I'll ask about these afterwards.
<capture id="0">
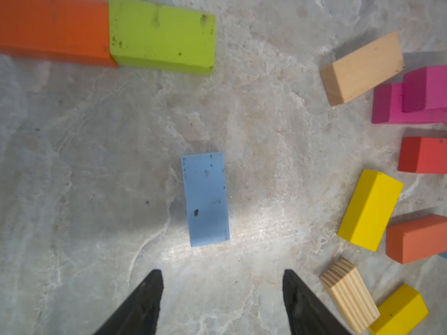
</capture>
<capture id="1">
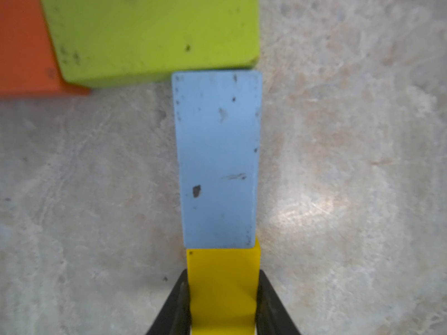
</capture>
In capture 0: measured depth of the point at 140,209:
0.135 meters
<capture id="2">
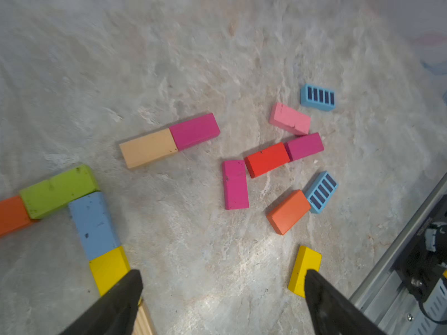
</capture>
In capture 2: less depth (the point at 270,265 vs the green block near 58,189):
The green block near 58,189
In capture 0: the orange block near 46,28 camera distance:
0.103 meters
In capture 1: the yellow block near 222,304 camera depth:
0.081 meters
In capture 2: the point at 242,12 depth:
0.315 meters
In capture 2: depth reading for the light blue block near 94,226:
0.196 meters
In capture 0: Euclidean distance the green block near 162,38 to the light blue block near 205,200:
0.097 meters
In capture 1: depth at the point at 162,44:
0.056 meters
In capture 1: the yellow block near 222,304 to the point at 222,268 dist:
0.017 meters
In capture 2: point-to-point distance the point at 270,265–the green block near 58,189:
0.262 meters
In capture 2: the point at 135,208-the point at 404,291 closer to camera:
The point at 135,208
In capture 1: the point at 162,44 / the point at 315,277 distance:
0.117 meters
